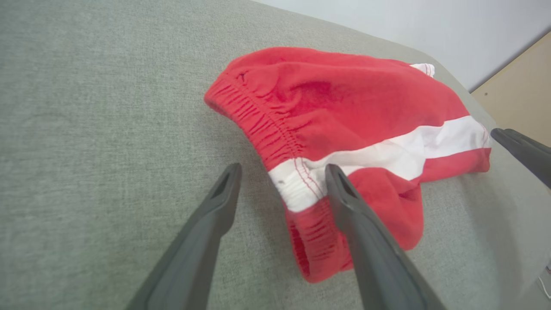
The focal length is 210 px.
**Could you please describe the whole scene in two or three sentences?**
A piece of red fabric with a white stripe and a gathered edge lies crumpled on a grey-green, cloth-like surface. Two dark gripper fingers reach in from the bottom of the view, and another dark, pointed shape enters from the right edge. A plain tan area is visible in the upper right corner.

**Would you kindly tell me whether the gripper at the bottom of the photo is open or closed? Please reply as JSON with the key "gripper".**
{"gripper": "open"}

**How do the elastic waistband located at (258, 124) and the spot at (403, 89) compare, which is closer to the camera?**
the elastic waistband located at (258, 124)

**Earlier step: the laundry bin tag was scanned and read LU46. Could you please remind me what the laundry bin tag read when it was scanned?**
It read LU46.

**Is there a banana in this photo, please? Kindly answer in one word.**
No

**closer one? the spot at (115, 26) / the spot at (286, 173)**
the spot at (286, 173)

